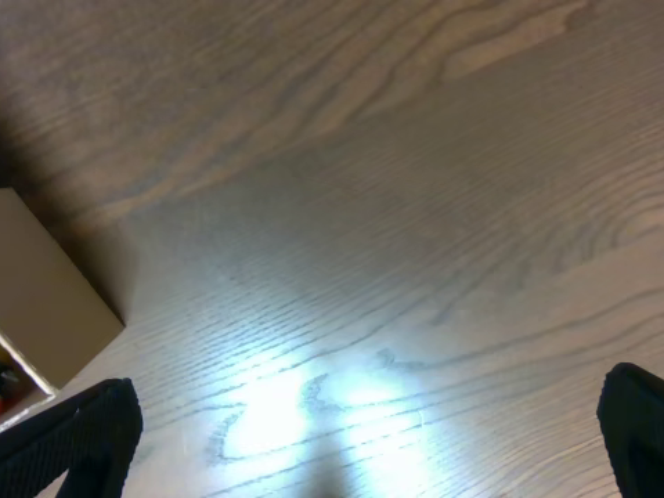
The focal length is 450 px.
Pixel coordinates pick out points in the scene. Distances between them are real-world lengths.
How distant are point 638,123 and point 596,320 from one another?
0.548 ft

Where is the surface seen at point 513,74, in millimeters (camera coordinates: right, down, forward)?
(139, -134, 333)

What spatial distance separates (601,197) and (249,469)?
37.9 centimetres

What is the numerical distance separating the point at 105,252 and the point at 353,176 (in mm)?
199

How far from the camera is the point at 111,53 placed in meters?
0.324

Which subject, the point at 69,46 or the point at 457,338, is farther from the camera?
the point at 457,338

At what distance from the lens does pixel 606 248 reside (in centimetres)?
36.4

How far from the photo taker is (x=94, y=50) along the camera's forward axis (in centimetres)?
32.4

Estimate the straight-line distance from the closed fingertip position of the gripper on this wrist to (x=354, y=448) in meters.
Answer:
0.334

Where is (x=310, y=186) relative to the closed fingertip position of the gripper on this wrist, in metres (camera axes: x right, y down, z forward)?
(-0.021, -0.083, 0.252)

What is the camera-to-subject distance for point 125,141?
13.27 inches

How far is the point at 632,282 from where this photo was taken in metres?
0.372

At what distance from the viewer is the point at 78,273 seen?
1.158 feet

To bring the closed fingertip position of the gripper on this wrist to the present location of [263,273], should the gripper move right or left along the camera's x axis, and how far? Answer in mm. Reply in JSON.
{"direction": "left", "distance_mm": 59}

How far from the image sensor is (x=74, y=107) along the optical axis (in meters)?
0.331

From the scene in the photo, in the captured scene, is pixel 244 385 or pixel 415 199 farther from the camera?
pixel 244 385

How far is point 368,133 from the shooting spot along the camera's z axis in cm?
34.0

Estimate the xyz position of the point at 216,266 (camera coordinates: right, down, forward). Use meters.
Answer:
(-0.090, 0.014, 0.358)

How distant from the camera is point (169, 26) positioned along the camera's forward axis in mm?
321

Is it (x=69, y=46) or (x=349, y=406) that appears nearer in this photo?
(x=69, y=46)

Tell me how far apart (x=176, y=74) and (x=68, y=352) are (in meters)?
0.203

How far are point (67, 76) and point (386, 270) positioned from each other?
0.898ft

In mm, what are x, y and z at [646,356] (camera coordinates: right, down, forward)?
(284, 97, 387)

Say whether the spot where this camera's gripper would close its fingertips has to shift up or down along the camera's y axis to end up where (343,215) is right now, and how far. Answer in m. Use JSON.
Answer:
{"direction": "up", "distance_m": 0.061}

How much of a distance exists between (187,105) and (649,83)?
1.171 feet
